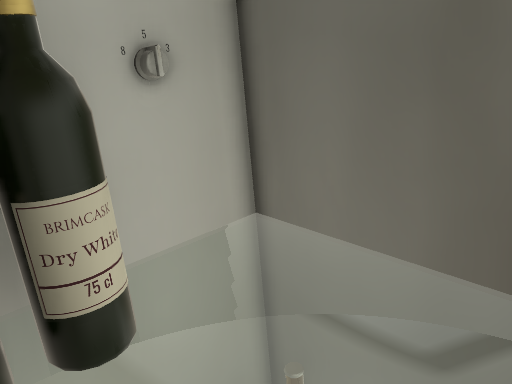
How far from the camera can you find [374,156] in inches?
16.85

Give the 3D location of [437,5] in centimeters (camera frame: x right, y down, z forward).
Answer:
(15.1, -15.5, 34.2)

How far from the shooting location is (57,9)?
386mm

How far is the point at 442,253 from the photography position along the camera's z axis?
1.313 feet

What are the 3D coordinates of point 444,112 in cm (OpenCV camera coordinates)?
(16.6, -7.0, 36.2)

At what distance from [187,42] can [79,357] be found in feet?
1.146

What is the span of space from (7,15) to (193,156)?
0.911 feet

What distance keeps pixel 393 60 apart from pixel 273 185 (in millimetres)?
235

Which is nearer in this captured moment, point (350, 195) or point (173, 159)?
point (350, 195)

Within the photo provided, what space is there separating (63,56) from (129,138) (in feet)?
0.338

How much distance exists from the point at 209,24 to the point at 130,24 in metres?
0.102

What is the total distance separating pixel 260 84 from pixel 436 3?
23.4 cm

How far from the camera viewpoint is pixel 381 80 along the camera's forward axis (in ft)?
1.307

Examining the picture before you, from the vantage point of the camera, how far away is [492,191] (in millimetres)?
350

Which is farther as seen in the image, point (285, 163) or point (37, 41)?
point (285, 163)

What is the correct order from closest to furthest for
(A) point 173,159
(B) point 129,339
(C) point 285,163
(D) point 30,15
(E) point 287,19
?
1. (D) point 30,15
2. (B) point 129,339
3. (E) point 287,19
4. (A) point 173,159
5. (C) point 285,163

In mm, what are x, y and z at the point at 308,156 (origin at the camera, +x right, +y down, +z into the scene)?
(63, -43, 498)

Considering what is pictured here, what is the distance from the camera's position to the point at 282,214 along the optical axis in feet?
1.848

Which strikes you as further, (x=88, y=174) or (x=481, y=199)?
(x=481, y=199)

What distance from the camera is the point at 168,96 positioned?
478mm

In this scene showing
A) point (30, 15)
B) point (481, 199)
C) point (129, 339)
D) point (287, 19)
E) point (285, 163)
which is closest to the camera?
point (30, 15)

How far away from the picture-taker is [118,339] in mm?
325

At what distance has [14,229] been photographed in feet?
0.927
